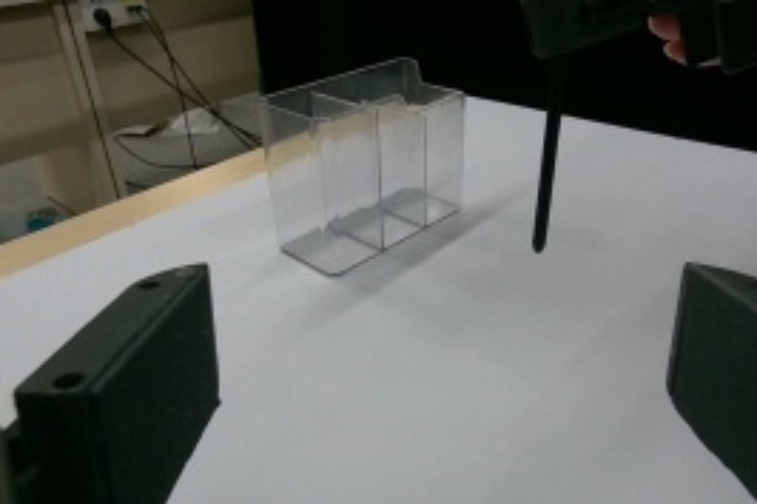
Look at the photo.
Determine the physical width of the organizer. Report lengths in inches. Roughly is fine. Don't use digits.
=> Five inches
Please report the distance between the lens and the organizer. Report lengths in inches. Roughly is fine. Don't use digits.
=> Fourteen inches
